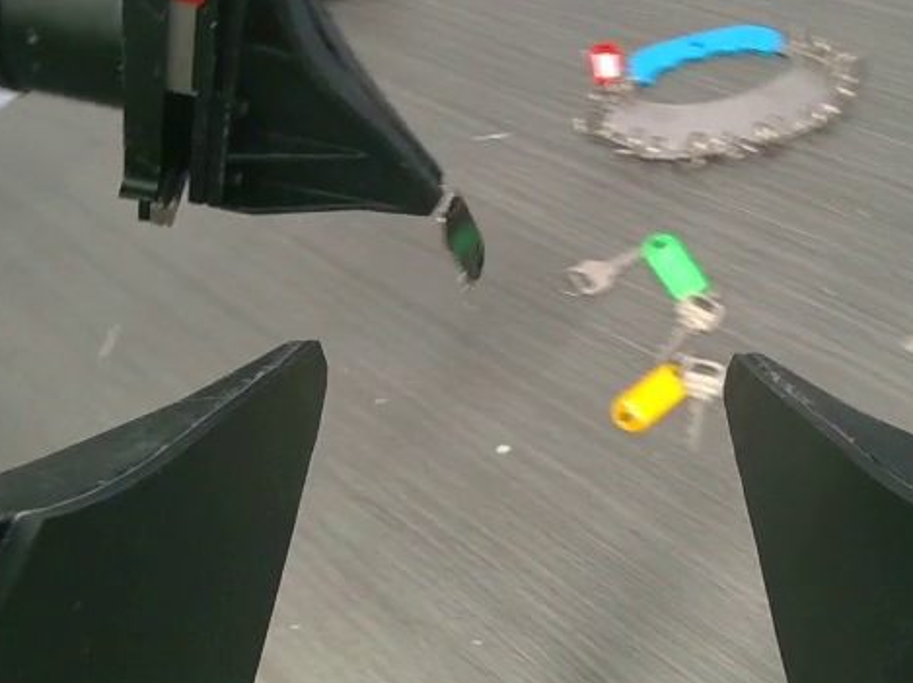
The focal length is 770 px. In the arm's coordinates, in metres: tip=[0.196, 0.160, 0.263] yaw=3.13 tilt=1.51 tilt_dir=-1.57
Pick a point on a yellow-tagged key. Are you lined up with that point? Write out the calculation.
Yellow-tagged key: at (658, 392)
Going straight down, the gripper lands at: (617, 636)
Gap right in the picture: about 0.030 m
Gap up in the picture: about 0.120 m
Picture right, in the arm's axes = (cos(yaw), sin(yaw)) = (cos(3.13), sin(3.13)) = (-1.000, 0.012)
Picture up, in the arm's axes = (-sin(yaw), cos(yaw)) = (-0.012, -1.000)
Move = gap right * picture right + gap up * picture up = 0.030 * (-1.000, 0.012) + 0.120 * (-0.012, -1.000) = (-0.031, -0.120) m
Goal = tip + move = (0.196, 0.160) + (-0.031, -0.120) = (0.165, 0.040) m
Length of the move = sqrt((-0.031)^2 + (-0.120)^2) = 0.124 m
Lined up (within 0.02 m)? 0.124 >= 0.02, so no
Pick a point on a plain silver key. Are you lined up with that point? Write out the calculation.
Plain silver key: at (701, 376)
Going straight down, the gripper lands at: (617, 636)
Gap right in the picture: about 0.054 m
Gap up in the picture: about 0.129 m
Picture right, in the arm's axes = (cos(yaw), sin(yaw)) = (cos(3.13), sin(3.13)) = (-1.000, 0.012)
Picture up, in the arm's axes = (-sin(yaw), cos(yaw)) = (-0.012, -1.000)
Move = gap right * picture right + gap up * picture up = 0.054 * (-1.000, 0.012) + 0.129 * (-0.012, -1.000) = (-0.056, -0.128) m
Goal = tip + move = (0.196, 0.160) + (-0.056, -0.128) = (0.140, 0.032) m
Length of the move = sqrt((-0.056)^2 + (-0.128)^2) = 0.140 m
Lined up (within 0.02 m)? 0.140 >= 0.02, so no
